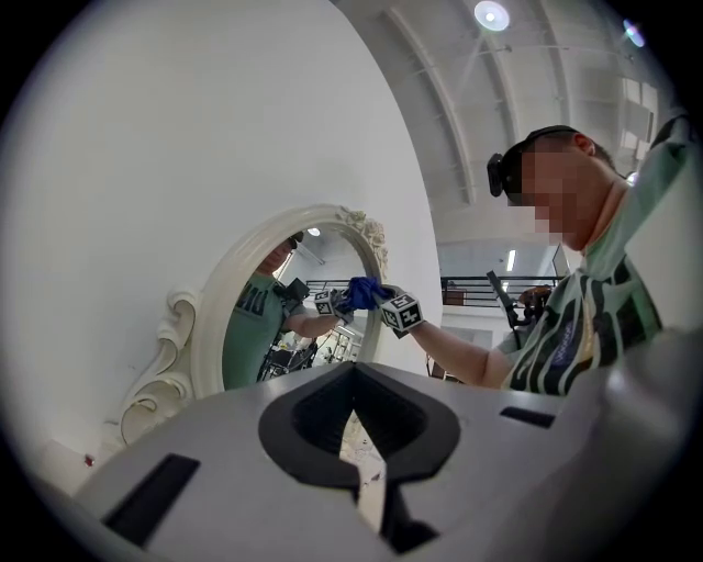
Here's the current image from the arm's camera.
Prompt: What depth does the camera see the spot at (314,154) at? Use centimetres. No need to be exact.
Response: About 40 centimetres

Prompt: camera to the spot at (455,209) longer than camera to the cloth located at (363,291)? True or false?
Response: True

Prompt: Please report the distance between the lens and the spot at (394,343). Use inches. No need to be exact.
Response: About 28 inches

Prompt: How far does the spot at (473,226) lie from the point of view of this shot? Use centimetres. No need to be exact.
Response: About 485 centimetres

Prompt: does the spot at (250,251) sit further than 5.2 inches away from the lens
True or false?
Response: True

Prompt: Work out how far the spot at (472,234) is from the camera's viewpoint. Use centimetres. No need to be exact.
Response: About 484 centimetres

